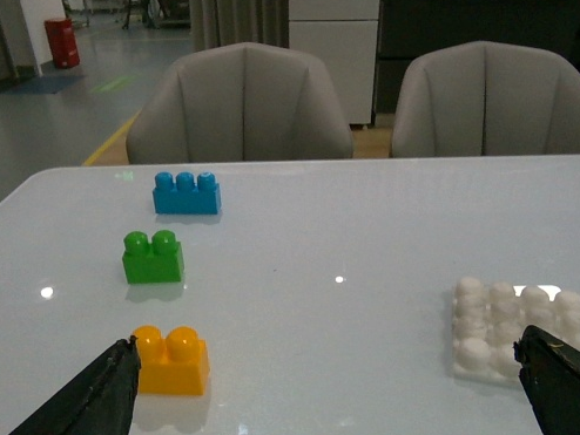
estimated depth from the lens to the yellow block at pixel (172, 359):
38.8cm
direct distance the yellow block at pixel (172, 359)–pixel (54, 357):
14.6cm
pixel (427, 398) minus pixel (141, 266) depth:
-13.7cm
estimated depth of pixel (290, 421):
38.1cm
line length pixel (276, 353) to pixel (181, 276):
16.9cm
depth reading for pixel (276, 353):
45.1cm
